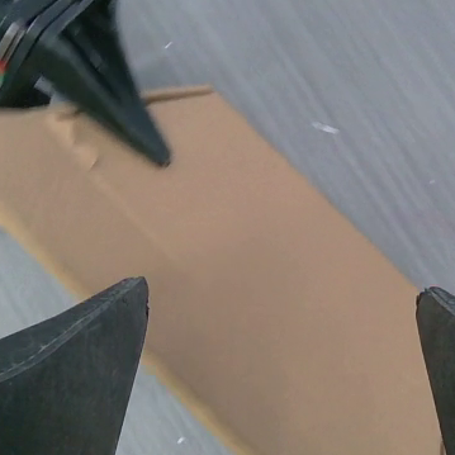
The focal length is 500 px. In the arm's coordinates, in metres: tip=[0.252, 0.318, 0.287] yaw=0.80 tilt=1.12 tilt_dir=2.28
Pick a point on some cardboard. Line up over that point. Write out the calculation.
Cardboard: at (283, 331)
Spot straight below the gripper: (247, 313)
Gap right in the image ≈ 0.018 m
Gap up in the image ≈ -0.007 m
Image right, in the arm's axes = (cos(yaw), sin(yaw)) = (cos(0.80), sin(0.80)) = (0.697, 0.717)
Image up, in the arm's axes = (-sin(yaw), cos(yaw)) = (-0.717, 0.697)
Move = gap right * image right + gap up * image up = 0.018 * (0.697, 0.717) + (-0.007) * (-0.717, 0.697) = (0.018, 0.008) m
New position = tip + move = (0.252, 0.318) + (0.018, 0.008) = (0.270, 0.326) m
Length of the move = sqrt(0.018^2 + 0.008^2) = 0.01970 m
Lined up before the move (within 0.02 m)? 0.01970 < 0.02, so yes
